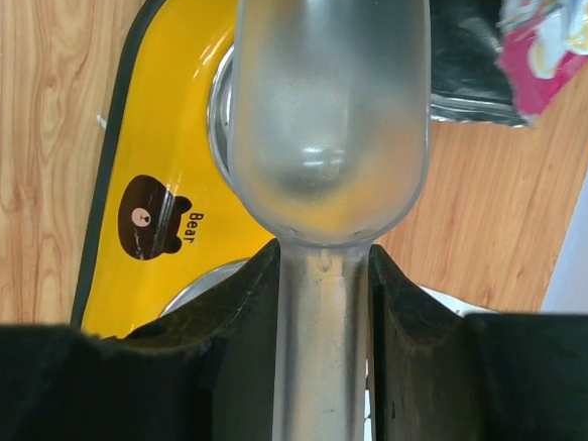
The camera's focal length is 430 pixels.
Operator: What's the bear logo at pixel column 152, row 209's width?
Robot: About 4.0 centimeters
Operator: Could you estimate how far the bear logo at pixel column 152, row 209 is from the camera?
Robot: About 25.7 centimeters
